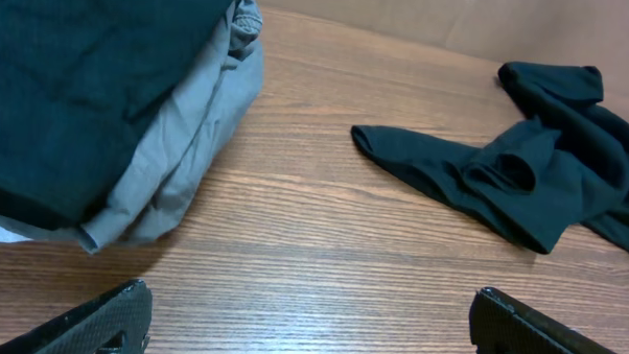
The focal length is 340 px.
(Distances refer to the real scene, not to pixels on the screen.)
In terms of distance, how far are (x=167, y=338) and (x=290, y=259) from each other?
0.309ft

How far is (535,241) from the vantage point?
310 mm

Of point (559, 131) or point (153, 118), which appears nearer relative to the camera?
point (153, 118)

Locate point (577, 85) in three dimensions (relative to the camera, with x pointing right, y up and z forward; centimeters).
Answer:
(41.6, 14.6, 53.4)

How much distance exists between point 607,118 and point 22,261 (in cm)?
68.1

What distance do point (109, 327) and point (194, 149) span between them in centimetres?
12.9

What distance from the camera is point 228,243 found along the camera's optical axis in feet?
0.806

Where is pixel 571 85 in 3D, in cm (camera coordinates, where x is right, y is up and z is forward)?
(40.5, 14.5, 53.3)

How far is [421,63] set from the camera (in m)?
0.560

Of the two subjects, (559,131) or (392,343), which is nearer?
(392,343)

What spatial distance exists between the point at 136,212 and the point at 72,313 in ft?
0.334

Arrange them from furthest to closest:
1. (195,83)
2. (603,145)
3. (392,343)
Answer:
1. (603,145)
2. (392,343)
3. (195,83)

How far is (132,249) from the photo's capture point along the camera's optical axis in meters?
0.224

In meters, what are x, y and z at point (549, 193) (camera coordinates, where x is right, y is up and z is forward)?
(0.250, -0.018, 0.360)

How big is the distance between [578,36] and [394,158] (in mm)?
577

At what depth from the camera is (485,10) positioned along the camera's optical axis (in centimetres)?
59.6

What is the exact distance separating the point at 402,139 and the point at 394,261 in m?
0.149

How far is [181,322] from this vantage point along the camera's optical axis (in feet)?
0.664

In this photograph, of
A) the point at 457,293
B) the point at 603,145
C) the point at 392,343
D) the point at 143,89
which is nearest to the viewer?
the point at 143,89

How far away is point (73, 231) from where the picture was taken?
149 millimetres

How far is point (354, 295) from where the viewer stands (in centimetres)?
24.6

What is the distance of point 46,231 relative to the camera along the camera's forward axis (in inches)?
5.66

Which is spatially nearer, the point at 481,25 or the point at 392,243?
the point at 392,243
